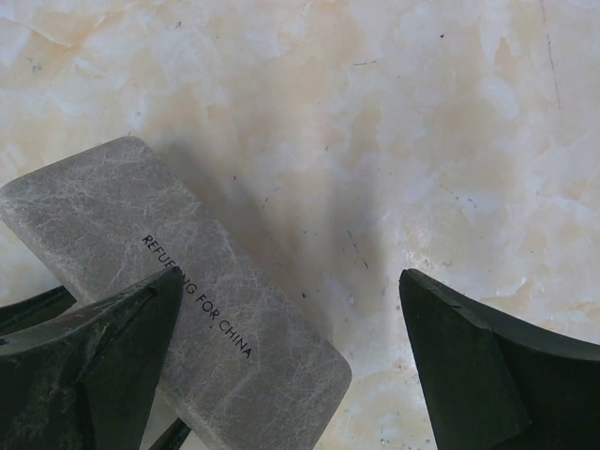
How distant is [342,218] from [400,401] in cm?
10.7

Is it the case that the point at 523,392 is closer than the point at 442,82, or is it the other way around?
the point at 523,392

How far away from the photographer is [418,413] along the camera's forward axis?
0.203 metres

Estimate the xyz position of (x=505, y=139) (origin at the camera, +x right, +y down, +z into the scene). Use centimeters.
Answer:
(10.9, -4.7, 19.3)

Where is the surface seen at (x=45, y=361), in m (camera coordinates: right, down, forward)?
(-0.049, 0.025, 0.069)

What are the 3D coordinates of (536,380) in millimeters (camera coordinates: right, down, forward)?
(44, 28, 67)

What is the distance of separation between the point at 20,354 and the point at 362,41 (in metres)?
0.197

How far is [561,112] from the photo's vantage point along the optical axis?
0.623 feet

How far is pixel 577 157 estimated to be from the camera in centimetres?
19.1

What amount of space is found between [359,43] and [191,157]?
110 mm

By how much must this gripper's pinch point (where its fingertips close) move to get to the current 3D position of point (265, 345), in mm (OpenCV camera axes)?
(-11, 30, 8)

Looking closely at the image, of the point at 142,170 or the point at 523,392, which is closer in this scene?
the point at 523,392

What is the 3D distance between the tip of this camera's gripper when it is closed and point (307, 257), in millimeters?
55

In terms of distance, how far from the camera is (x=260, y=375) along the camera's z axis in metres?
0.151

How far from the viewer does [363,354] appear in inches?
8.02

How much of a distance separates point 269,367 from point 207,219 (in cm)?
7.1

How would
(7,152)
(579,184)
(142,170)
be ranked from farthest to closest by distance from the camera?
(7,152)
(579,184)
(142,170)

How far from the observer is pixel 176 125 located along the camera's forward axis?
205 millimetres

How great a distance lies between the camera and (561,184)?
0.192 m

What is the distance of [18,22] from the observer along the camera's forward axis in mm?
208

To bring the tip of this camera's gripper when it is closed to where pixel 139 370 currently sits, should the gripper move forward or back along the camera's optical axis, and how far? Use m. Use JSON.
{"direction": "back", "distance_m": 0.039}

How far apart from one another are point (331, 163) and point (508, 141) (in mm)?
94

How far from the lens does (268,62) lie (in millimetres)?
199

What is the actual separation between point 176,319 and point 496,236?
0.542 feet

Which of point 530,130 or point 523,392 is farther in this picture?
point 530,130

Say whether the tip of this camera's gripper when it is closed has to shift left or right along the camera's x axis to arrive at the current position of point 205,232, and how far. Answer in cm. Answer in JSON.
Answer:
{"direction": "left", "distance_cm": 3.9}

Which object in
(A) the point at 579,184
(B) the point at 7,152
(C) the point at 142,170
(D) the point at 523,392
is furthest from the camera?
(B) the point at 7,152
